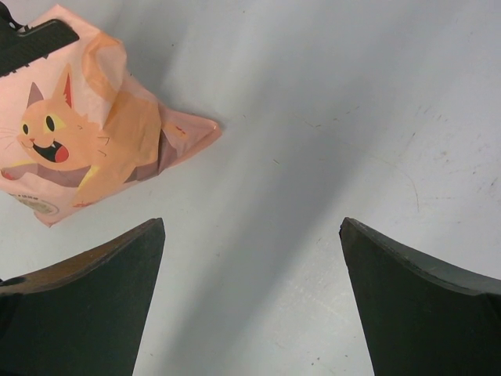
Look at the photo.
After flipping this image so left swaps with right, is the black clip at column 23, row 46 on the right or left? right
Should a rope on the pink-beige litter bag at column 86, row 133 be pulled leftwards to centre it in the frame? no
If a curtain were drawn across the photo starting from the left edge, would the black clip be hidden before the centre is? yes
